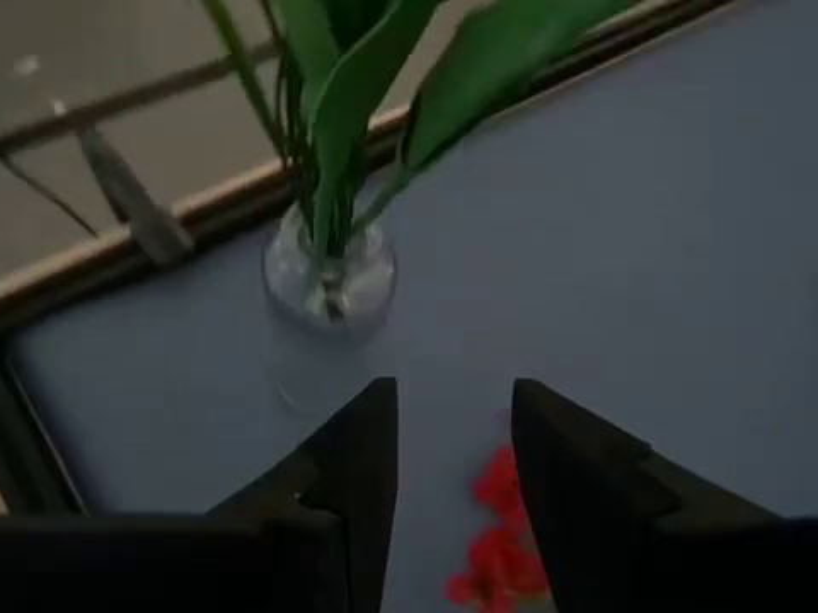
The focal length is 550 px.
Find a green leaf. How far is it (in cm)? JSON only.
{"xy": [368, 67], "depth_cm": 12.3}
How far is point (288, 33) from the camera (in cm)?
12.1
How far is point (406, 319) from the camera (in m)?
0.334
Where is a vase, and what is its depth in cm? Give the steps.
Location: (334, 297)
Edge pixels: (263, 258), (394, 288)
Size in pixels = √((394 − 263)² + (288 − 258)²) = 134 px
Real size ≈ 5.3 cm
Depth = focal length × real size / size in pixels = 550 × 5.3 / 134 = 21.8 cm
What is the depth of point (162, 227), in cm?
30.9
